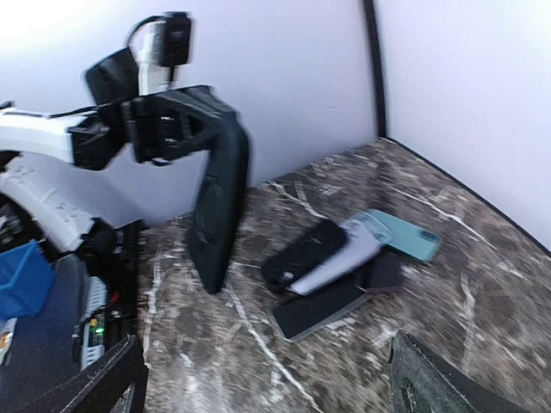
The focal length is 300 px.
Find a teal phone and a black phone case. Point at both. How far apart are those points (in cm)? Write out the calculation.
Teal phone: at (410, 238), depth ≈ 45.6 cm
Black phone case: at (324, 238), depth ≈ 47.0 cm
Offset in the image plane ≈ 14.8 cm
Depth offset = 47.0 - 45.6 = 1.4 cm
Straight-line distance = √(offset in the image plane² + depth offset²) = √(14.8² + 1.4²) = 14.9 cm
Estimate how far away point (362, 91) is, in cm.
73.8
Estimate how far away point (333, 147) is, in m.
0.800
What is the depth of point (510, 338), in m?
0.286
